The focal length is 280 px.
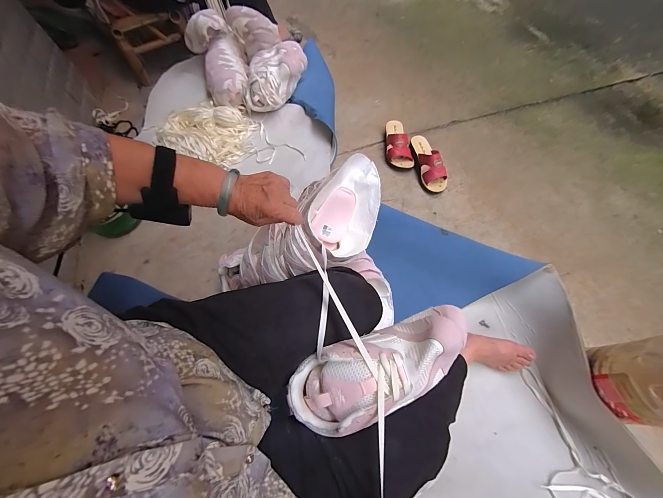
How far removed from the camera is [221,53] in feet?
3.413

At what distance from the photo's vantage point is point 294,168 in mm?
967

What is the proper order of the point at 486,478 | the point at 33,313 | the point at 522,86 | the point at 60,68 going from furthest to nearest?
the point at 522,86, the point at 60,68, the point at 486,478, the point at 33,313

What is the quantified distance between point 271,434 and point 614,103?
1.639 meters

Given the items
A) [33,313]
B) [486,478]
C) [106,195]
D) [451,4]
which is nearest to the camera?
[33,313]

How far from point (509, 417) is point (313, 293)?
0.594m

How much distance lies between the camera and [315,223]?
1.957 ft

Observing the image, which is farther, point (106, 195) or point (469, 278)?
point (469, 278)

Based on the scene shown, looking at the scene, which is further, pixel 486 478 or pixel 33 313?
pixel 486 478

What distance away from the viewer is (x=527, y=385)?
688mm

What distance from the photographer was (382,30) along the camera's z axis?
4.575ft

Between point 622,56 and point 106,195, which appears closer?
point 106,195

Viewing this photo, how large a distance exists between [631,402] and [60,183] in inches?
34.32

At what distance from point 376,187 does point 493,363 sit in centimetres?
50.8

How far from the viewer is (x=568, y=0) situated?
1.465 meters

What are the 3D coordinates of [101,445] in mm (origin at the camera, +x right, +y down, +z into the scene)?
(-130, 112, 161)

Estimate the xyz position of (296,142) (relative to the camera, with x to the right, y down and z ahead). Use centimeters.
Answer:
(-12.6, -38.4, 102.3)

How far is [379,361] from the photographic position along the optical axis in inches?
14.13

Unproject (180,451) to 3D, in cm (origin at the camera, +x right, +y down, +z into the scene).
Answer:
(-10.0, 13.4, 18.8)

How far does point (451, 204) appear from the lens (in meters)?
0.922

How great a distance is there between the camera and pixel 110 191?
0.982 feet

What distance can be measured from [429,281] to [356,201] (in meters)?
0.341

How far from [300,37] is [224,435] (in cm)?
155.3
